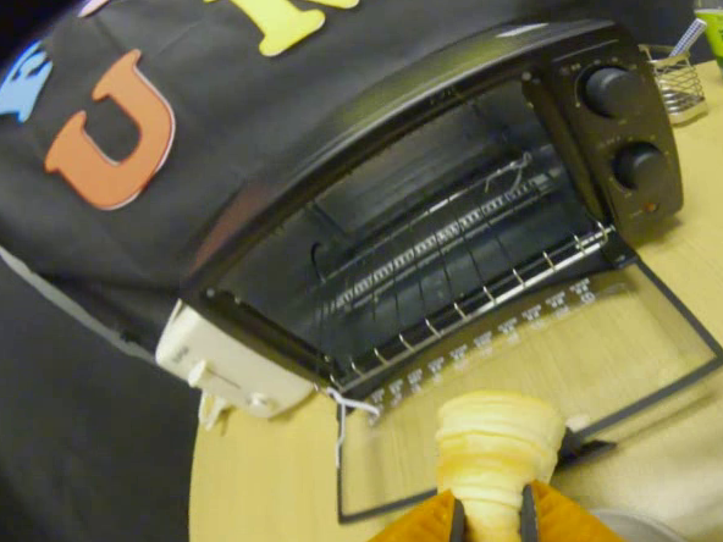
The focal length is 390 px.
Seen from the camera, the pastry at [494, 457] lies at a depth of one hundred twenty-two millimetres.
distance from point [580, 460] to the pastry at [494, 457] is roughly eighty-seven millimetres
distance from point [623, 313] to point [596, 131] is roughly one hundred forty millimetres
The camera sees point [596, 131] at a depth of one hundred eighty-three millimetres.
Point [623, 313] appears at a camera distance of two hundred sixteen millimetres.
